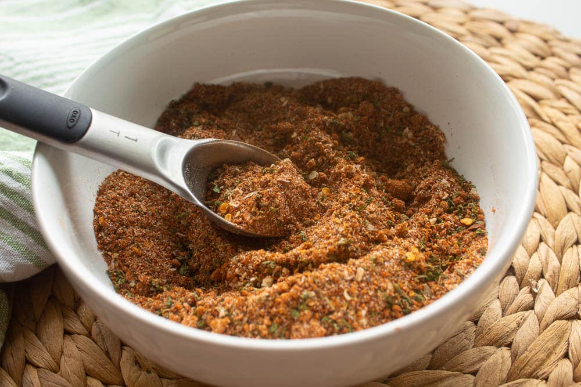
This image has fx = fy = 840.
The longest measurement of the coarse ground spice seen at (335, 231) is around 15.5 centimetres.
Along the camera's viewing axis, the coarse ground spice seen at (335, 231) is 32.9 centimetres out.
